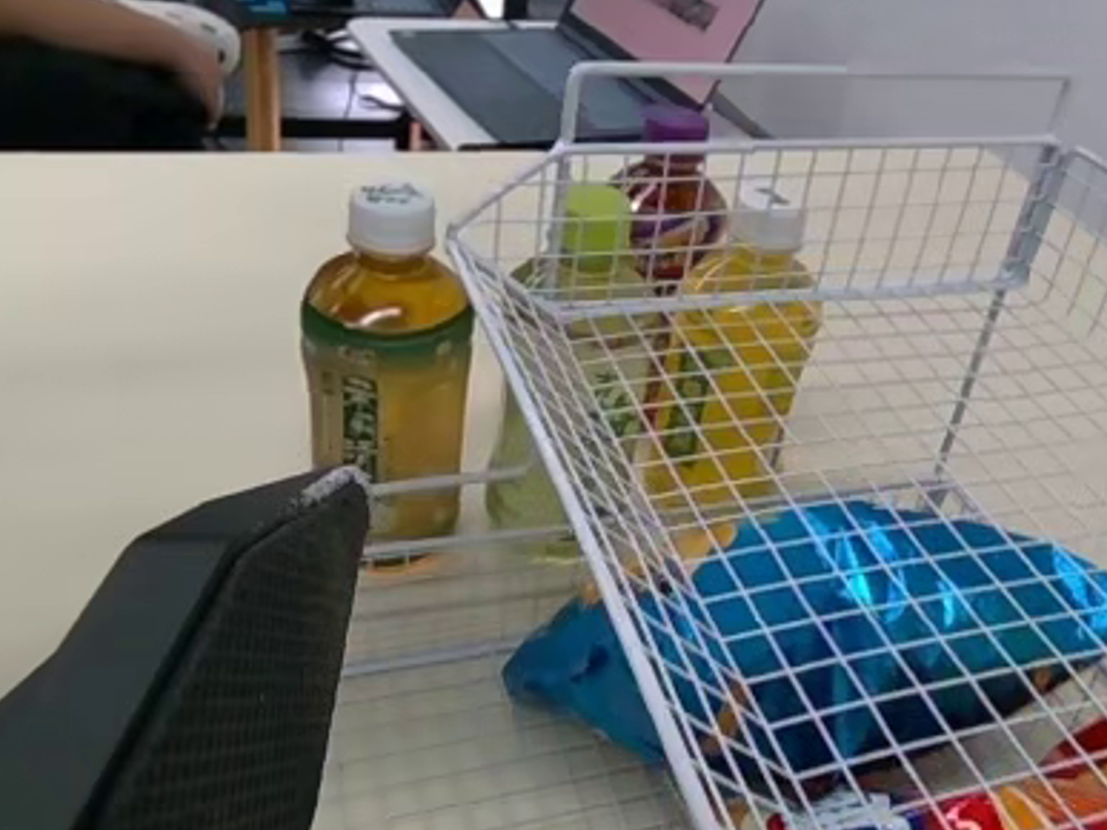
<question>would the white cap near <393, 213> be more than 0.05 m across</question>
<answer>no</answer>
